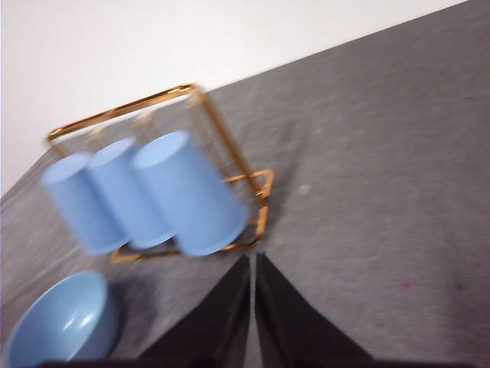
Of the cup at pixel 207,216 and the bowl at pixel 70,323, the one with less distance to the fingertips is the cup.
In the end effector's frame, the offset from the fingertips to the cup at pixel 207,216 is 43 mm left, 77 mm down and 192 mm forward.
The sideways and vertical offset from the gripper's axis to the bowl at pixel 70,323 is 205 mm left and 220 mm down.
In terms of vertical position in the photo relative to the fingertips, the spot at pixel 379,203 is further up.
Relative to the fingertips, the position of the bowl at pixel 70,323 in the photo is lower.
